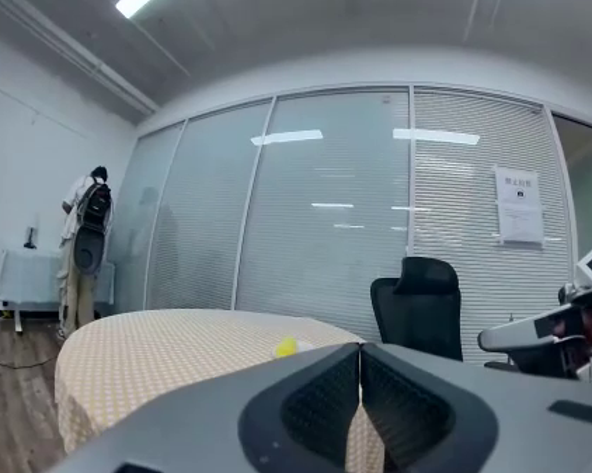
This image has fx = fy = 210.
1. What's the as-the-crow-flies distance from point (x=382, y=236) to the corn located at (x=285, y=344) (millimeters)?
807 millimeters
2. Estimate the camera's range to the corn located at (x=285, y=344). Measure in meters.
0.581 meters
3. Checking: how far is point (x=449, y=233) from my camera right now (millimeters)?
960 millimeters
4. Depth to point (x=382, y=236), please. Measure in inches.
43.9 inches
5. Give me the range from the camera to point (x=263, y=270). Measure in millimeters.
1378 millimeters
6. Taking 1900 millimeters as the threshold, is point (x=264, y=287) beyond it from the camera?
No
